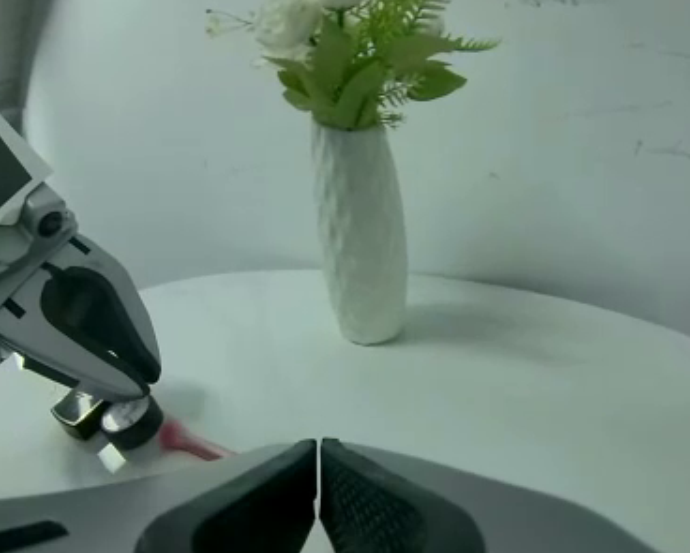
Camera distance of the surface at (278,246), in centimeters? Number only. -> 50.2
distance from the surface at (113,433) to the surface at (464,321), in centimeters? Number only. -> 31.1
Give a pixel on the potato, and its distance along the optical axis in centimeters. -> not in this picture
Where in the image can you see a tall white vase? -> (360,248)
